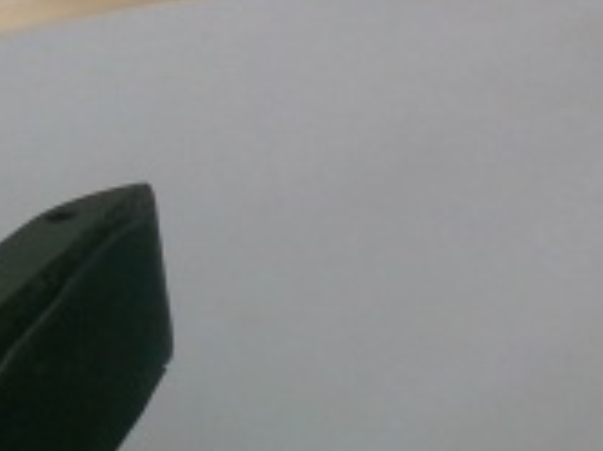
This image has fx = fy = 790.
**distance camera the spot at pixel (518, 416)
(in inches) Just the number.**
8.2

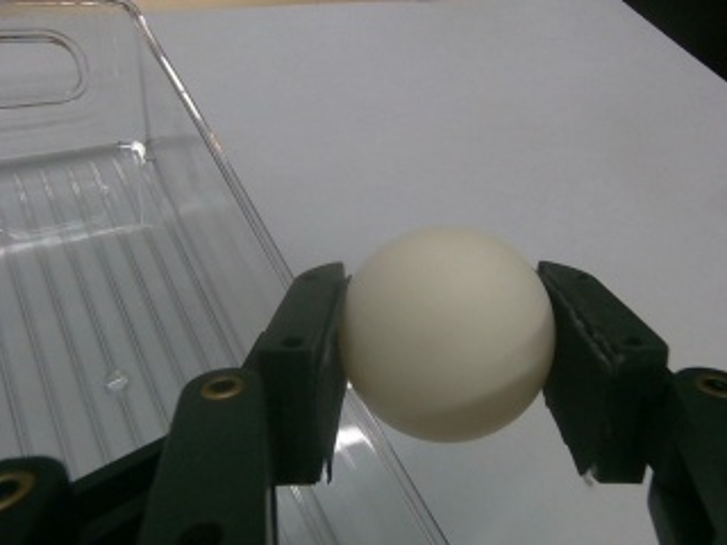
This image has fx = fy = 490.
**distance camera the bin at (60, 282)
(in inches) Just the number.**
8.0

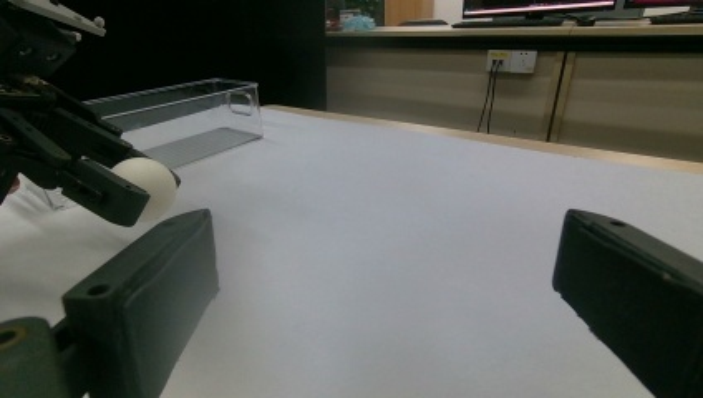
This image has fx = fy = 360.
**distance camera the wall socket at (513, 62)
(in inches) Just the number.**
54.1

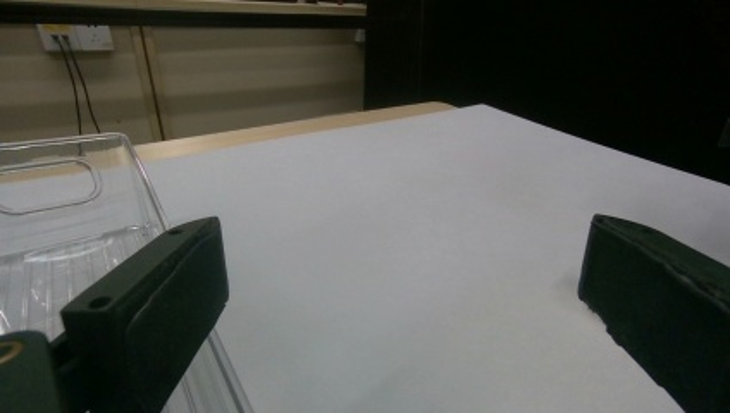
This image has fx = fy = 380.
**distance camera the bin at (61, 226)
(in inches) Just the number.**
9.9

